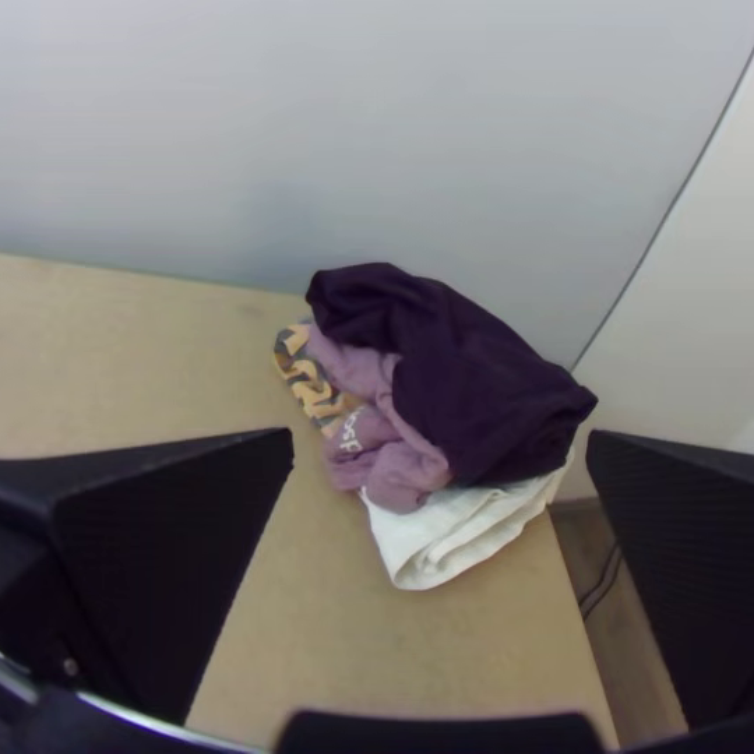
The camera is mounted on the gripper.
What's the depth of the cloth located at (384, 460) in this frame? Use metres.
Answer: That's 0.367 metres.
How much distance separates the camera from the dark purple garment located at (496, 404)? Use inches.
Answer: Estimated at 13.6 inches.
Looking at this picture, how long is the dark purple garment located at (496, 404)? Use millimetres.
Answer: I'd say 266 millimetres.
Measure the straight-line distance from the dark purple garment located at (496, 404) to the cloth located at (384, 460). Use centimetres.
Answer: It's about 10.1 centimetres.
